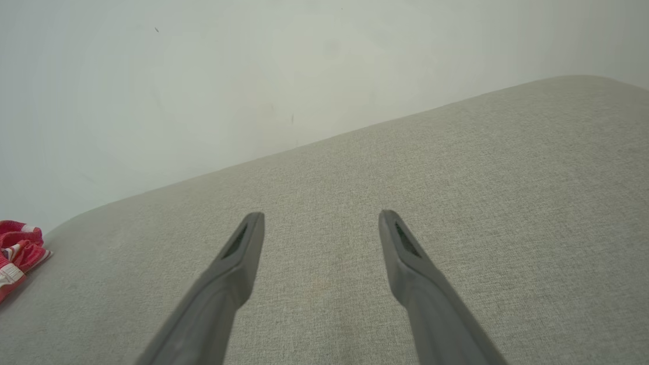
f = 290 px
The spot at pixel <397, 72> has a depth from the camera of 23.3 inches.
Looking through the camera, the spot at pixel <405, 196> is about 10.5 inches away.
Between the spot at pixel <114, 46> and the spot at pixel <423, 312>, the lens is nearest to the spot at pixel <423, 312>.
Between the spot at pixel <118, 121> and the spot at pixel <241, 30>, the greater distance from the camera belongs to the spot at pixel <118, 121>.
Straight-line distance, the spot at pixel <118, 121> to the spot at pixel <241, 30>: 14.4 inches.
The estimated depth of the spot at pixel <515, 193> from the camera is 9.1 inches.
